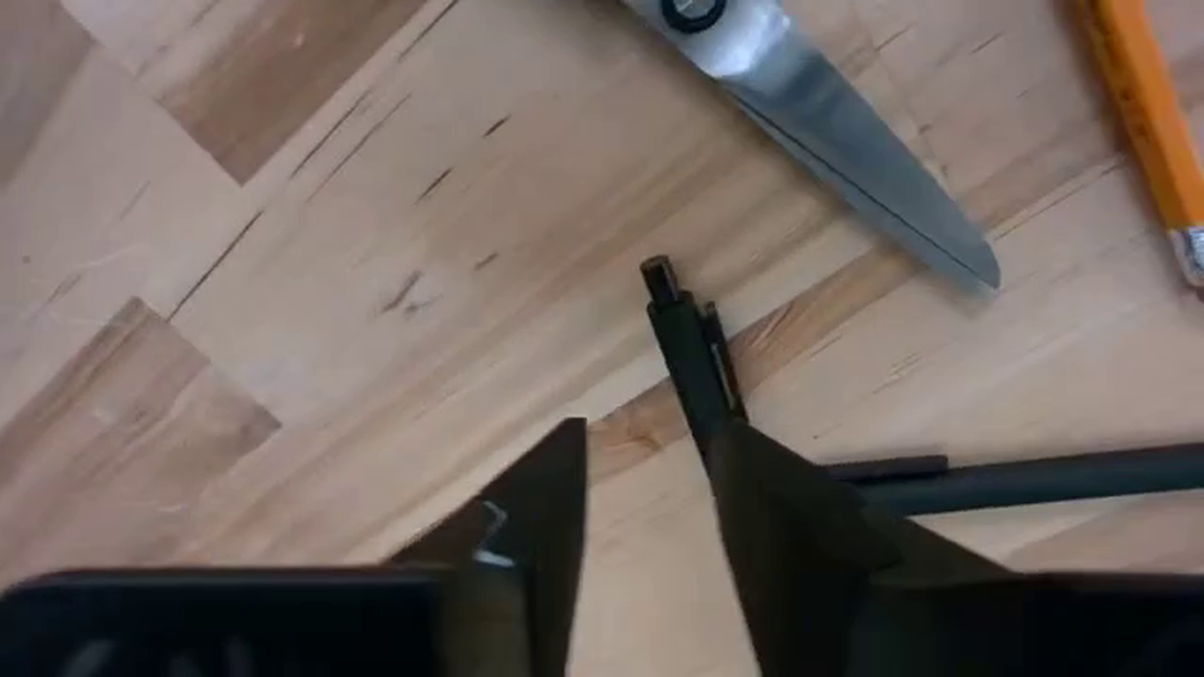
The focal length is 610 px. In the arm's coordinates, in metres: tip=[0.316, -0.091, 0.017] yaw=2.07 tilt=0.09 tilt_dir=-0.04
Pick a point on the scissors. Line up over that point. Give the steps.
Scissors: pixel (738, 36)
Spot straight below the gripper: (657, 380)
Offset right in the image ≈ 0.012 m
Offset up in the image ≈ 0.068 m
Image right, in the arm's axes = (cos(yaw), sin(yaw)) = (cos(2.07), sin(2.07)) = (-0.479, 0.878)
Image up, in the arm's axes = (-sin(yaw), cos(yaw)) = (-0.878, -0.479)
Move = offset right × image right + offset up × image up = 0.012 × (-0.479, 0.878) + 0.068 × (-0.878, -0.479) = (-0.065, -0.022) m
New position = tip + move = (0.316, -0.091) + (-0.065, -0.022) = (0.251, -0.113) m
Length of the move = √((-0.065)² + (-0.022)²) = 0.069 m
Lined up before the move (within 0.02 m)? 0.069 ≥ 0.02, so no
